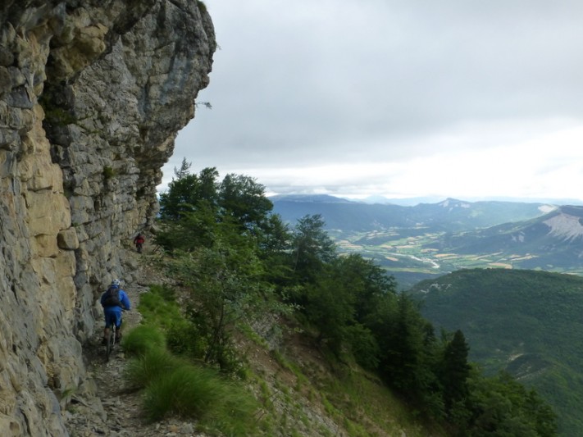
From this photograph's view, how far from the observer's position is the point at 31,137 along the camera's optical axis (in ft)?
27.7

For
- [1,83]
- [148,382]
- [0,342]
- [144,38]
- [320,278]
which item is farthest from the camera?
[320,278]

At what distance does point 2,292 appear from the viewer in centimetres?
583

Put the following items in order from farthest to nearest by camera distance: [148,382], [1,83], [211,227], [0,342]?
[211,227], [148,382], [1,83], [0,342]

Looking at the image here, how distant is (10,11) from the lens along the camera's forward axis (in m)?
6.16

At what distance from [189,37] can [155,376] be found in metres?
23.3

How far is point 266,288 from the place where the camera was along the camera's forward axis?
11031mm

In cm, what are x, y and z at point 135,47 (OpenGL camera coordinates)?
(-934, 1021, -2191)

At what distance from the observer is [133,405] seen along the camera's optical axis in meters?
8.52

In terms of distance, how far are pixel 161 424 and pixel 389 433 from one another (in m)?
21.9

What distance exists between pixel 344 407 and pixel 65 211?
845 inches

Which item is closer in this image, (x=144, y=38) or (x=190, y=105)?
(x=144, y=38)

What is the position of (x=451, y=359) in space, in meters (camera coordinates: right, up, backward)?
(16.00, -14.14, -37.45)

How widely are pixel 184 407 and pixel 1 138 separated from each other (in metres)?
6.52

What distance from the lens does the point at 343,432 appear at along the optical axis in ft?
60.5

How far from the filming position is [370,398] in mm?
28882

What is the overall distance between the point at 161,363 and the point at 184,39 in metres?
22.7

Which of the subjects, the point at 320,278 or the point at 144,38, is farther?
the point at 320,278

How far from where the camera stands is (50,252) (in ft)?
30.0

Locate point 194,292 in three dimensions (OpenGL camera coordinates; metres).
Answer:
(-2.84, -2.17, -10.77)

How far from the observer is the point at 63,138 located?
10.8 meters

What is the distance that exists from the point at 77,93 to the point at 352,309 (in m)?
25.5
